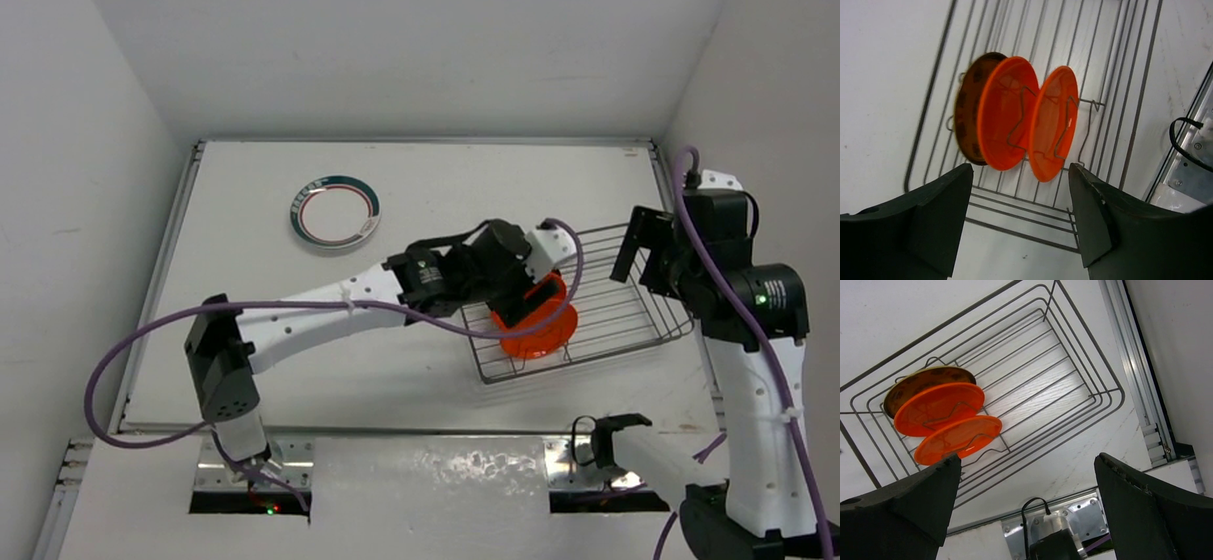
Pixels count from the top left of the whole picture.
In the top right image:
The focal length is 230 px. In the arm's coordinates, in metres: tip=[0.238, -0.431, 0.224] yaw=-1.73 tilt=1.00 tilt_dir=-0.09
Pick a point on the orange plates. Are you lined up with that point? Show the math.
Orange plates: pixel (1006, 119)
Where the gripper would land, going straight down: (1033, 168)
Gap right in the image ≈ -0.035 m
Gap up in the image ≈ 0.061 m
Image right, in the arm's axes = (cos(yaw), sin(yaw)) = (cos(-1.73), sin(-1.73)) = (-0.159, -0.987)
Image up, in the arm's axes = (-sin(yaw), cos(yaw)) = (0.987, -0.159)
Move = gap right × image right + gap up × image up = -0.035 × (-0.159, -0.987) + 0.061 × (0.987, -0.159) = (0.066, 0.025) m
New position = tip + move = (0.238, -0.431) + (0.066, 0.025) = (0.304, -0.406) m
Distance to move = √(0.066² + 0.025²) = 0.071 m
Lined up (within 0.02 m)? 0.071 ≥ 0.02, so no
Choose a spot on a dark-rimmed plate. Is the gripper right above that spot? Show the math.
Dark-rimmed plate: pixel (963, 116)
Where the gripper would land, going straight down: (1033, 168)
Gap right in the image ≈ -0.082 m
Gap up in the image ≈ 0.062 m
Image right, in the arm's axes = (cos(yaw), sin(yaw)) = (cos(-1.73), sin(-1.73)) = (-0.159, -0.987)
Image up, in the arm's axes = (-sin(yaw), cos(yaw)) = (0.987, -0.159)
Move = gap right × image right + gap up × image up = -0.082 × (-0.159, -0.987) + 0.062 × (0.987, -0.159) = (0.074, 0.071) m
New position = tip + move = (0.238, -0.431) + (0.074, 0.071) = (0.312, -0.360) m
Distance to move = √(0.074² + 0.071²) = 0.103 m
Lined up (within 0.02 m)? 0.103 ≥ 0.02, so no
